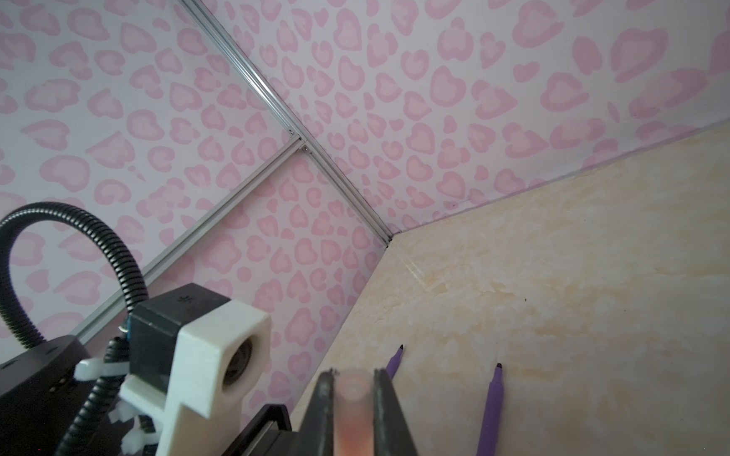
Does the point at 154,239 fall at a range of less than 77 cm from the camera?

Yes.

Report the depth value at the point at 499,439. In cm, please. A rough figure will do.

30 cm.

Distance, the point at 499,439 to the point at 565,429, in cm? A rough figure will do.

6 cm.

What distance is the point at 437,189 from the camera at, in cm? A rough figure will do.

73 cm.

